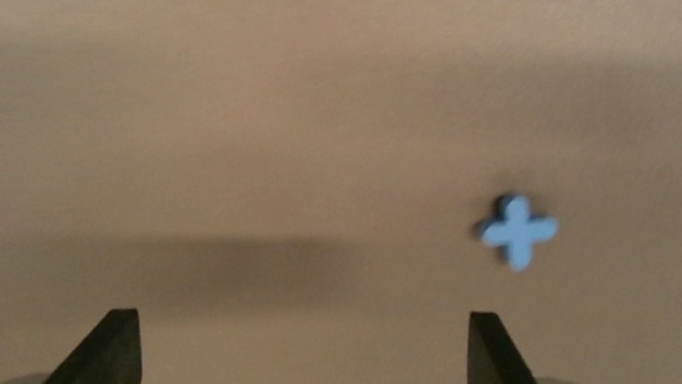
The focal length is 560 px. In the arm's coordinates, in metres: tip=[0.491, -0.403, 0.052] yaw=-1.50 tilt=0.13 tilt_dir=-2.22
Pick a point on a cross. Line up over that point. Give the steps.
Cross: at (515, 233)
Where the gripper would land: (298, 262)
Error right in the picture ≈ 0.085 m
Error up in the picture ≈ 0.011 m
Picture right, in the arm's axes = (cos(yaw), sin(yaw)) = (cos(-1.50), sin(-1.50)) = (0.071, -0.997)
Picture up, in the arm's axes = (-sin(yaw), cos(yaw)) = (0.997, 0.071)
Move = error right × picture right + error up × picture up = 0.085 × (0.071, -0.997) + 0.011 × (0.997, 0.071) = (0.017, -0.084) m
Target = tip + move = (0.491, -0.403) + (0.017, -0.084) = (0.508, -0.487) m
Distance to move = √(0.017² + (-0.084)²) = 0.086 m
Lined up already (within 0.02 m)? 0.086 ≥ 0.02, so no
